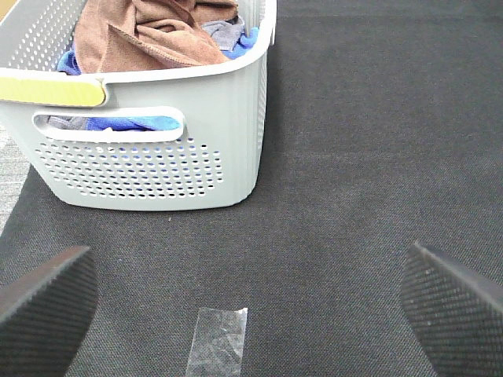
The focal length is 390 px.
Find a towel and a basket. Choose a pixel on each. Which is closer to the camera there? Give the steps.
Towel: at (148, 35), depth ≈ 48.2 cm
Basket: at (157, 149), depth ≈ 33.6 cm
Comparison: 33.6 < 48.2
Closer: basket
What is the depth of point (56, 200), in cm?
43.4
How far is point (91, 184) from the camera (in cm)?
38.1
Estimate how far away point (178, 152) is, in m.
0.339
